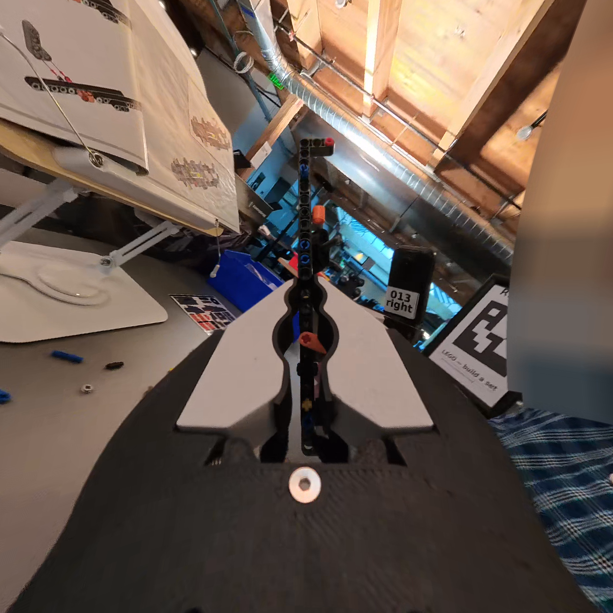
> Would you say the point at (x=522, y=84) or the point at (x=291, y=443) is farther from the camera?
the point at (x=522, y=84)
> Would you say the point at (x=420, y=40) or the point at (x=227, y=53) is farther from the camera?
the point at (x=227, y=53)
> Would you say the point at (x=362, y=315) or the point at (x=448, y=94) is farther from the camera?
the point at (x=448, y=94)
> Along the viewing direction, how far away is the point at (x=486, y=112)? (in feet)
9.5 ft
